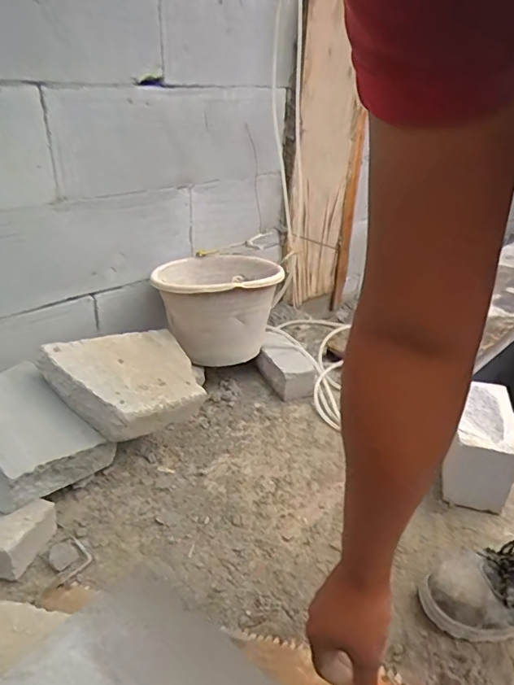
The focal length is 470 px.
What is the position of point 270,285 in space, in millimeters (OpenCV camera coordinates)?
(29, -121, 1009)

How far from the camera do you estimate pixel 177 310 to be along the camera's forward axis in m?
1.003

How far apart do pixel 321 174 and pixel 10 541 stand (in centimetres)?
118.5

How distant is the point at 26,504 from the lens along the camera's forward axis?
731 mm

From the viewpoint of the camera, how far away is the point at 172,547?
2.453 ft

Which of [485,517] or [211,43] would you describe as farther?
[211,43]

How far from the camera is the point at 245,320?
40.55 inches

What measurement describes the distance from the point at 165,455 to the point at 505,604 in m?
0.605

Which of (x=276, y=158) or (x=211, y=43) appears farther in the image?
(x=276, y=158)

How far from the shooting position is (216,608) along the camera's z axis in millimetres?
661

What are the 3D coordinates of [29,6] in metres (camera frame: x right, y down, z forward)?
(-0.348, -0.513, 0.723)

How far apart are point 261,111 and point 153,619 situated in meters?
1.168

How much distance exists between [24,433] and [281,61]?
1.002 m

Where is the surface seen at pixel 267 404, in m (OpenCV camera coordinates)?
(0.026, 0.145, 1.098)

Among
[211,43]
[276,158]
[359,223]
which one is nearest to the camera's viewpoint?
[211,43]

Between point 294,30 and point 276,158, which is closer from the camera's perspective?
point 294,30

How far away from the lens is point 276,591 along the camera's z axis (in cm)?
69.0

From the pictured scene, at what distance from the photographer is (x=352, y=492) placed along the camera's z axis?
0.378 metres

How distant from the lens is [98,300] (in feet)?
3.543

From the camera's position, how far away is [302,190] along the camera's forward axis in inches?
52.91

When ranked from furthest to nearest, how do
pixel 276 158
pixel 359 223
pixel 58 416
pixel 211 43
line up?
pixel 359 223, pixel 276 158, pixel 211 43, pixel 58 416

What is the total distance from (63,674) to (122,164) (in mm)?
944

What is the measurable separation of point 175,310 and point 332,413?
0.424 metres
